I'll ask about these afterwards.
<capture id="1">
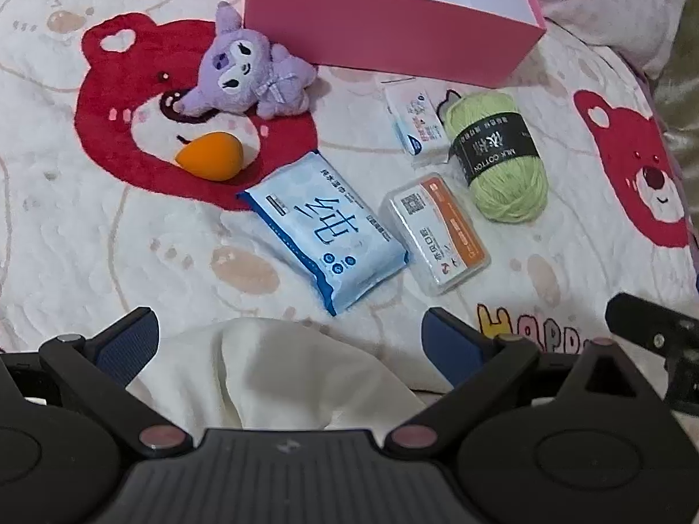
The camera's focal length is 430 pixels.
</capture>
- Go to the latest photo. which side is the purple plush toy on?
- left
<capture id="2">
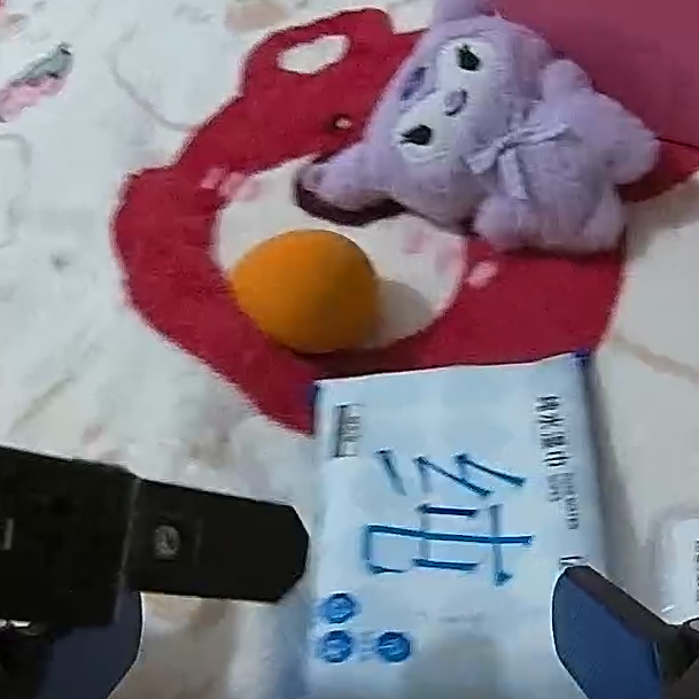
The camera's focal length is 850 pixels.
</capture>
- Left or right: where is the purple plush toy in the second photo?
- right
